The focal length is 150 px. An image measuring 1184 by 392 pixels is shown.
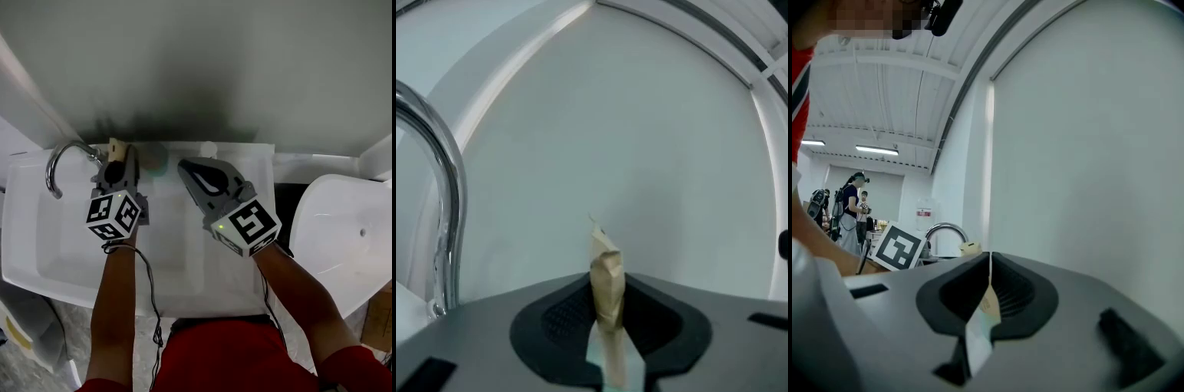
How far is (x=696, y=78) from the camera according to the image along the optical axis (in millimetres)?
604

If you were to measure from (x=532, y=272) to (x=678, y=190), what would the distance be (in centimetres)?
47.0

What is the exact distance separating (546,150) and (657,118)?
0.395 m

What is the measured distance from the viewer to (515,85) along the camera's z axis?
0.410 meters

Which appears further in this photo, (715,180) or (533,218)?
(715,180)

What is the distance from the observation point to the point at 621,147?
1.377ft

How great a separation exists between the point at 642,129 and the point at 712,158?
33.2 centimetres

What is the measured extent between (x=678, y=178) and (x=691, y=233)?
182 mm

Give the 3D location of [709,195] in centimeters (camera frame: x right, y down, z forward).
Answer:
(42.0, -0.5, 44.6)

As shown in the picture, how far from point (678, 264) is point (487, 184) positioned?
0.569 metres

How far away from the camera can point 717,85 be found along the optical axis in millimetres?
650

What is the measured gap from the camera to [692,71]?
61.5 centimetres

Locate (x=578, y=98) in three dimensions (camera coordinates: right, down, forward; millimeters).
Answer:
(-49, -310, 433)

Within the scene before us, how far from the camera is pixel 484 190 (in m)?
0.339

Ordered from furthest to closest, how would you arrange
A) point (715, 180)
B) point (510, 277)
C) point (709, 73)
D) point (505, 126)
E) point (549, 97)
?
point (709, 73) → point (715, 180) → point (549, 97) → point (505, 126) → point (510, 277)

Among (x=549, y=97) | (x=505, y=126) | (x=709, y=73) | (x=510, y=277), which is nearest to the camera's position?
(x=510, y=277)

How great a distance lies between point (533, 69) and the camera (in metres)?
0.434

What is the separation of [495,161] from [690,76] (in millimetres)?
995

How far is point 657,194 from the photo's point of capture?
409 millimetres

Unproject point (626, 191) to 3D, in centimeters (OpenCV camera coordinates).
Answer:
(9.3, -1.1, 39.4)

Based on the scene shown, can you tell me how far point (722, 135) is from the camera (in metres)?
0.536

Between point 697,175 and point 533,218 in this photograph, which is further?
point 697,175

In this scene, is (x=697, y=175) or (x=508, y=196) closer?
(x=508, y=196)
